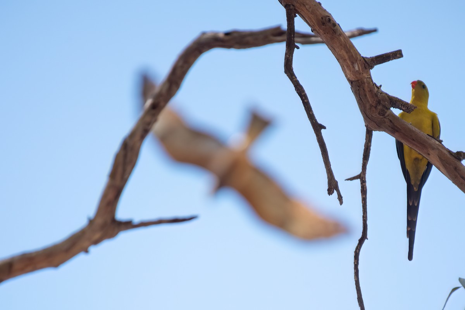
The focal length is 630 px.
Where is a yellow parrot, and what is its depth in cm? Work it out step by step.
Position in the image: (414, 158)
Edge pixels: (408, 258), (422, 81)
Size in the image = sqrt((422 - 408)**2 + (258 - 81)**2) = 178 px
True size ~ 41.8 cm
Depth = focal length * true size / size in the image = 630 * 41.8 / 178 = 147.9 cm
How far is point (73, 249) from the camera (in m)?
0.95
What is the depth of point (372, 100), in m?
1.08
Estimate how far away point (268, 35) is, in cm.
114.3
